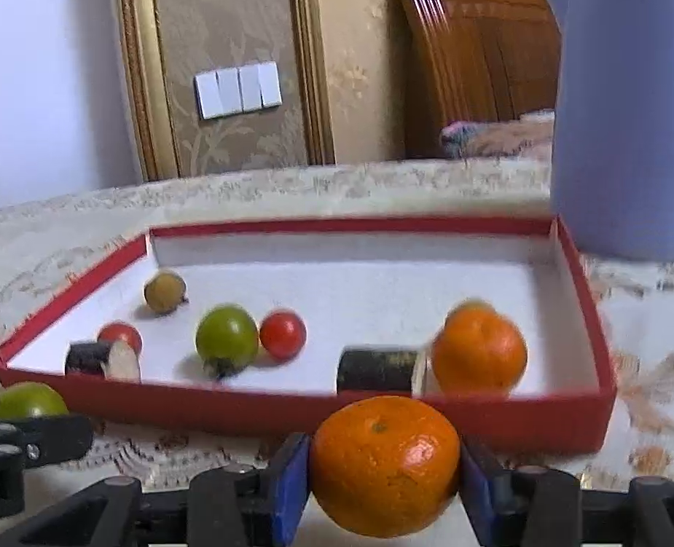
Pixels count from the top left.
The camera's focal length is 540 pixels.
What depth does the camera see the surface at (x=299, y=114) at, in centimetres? approx. 113.2 cm
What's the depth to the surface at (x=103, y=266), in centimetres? approx. 37.7 cm
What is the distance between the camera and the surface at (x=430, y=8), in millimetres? approx. 1170 mm
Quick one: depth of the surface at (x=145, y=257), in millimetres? approx. 419 mm
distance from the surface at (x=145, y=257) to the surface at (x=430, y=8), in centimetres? approx. 103.8 cm
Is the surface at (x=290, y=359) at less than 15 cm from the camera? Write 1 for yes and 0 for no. 0
